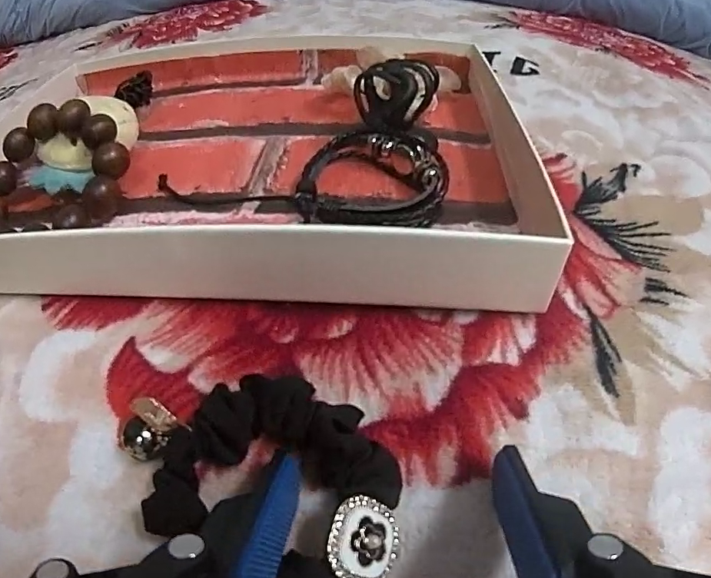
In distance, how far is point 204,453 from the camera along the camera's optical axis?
0.11 m

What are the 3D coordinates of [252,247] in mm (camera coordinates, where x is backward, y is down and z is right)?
(-148, -13, -33)

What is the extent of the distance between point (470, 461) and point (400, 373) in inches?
1.43

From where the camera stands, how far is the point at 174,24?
54.3 cm

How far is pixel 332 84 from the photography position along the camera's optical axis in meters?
0.27

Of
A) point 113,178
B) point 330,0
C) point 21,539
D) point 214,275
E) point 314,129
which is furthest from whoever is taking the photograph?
point 330,0

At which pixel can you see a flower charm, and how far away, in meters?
(364, 540), 0.100 meters

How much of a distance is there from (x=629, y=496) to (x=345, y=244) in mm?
115

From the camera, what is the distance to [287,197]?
0.21 metres

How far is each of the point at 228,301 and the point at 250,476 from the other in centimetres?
6.9

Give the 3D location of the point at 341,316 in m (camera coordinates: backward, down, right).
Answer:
(-0.166, 0.010, -0.005)

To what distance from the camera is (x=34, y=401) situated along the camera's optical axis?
13.9cm

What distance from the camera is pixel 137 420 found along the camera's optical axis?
12.0 centimetres

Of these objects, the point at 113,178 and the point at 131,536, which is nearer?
the point at 131,536

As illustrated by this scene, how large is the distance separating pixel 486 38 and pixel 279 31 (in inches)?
8.53

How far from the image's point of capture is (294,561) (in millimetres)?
95

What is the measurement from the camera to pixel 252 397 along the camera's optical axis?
122mm

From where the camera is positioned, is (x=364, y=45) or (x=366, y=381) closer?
(x=366, y=381)

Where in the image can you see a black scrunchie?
[269, 443]
